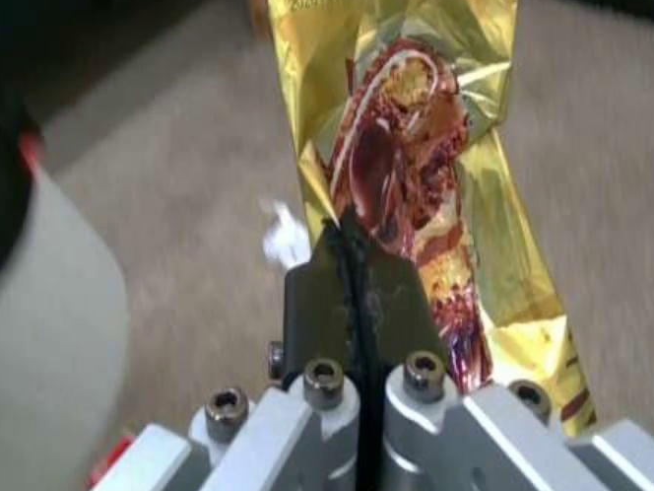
What distance is pixel column 574, row 175 from the camera at? Roughly is fine. -> 76 cm, roughly.
Tell me which of pixel column 82, row 171 and pixel column 338, row 249 is more distant from the lens. -> Pixel column 82, row 171 sits farther back.
How far are pixel column 577, row 101 and pixel column 141, row 403 from each other? Roughly is fine. -> Somewhere around 80 cm.
Between pixel column 550, row 65 and pixel column 141, row 403, which is further from where the shot was taken? -> Looks like pixel column 550, row 65.
How far does the camera sit from pixel column 174, row 335? Roughly is fine. -> Roughly 68 cm.
How far are pixel column 550, row 65 and pixel column 174, row 335 from each other? Roughly is fine. -> Estimated: 77 cm.
Is pixel column 577, row 101 more than 35 cm from where the picture was taken? -> yes
What's the as-the-crow-flies distance from pixel column 82, row 171 to pixel column 338, row 249? Roughly is fine. -> Somewhere around 95 cm.
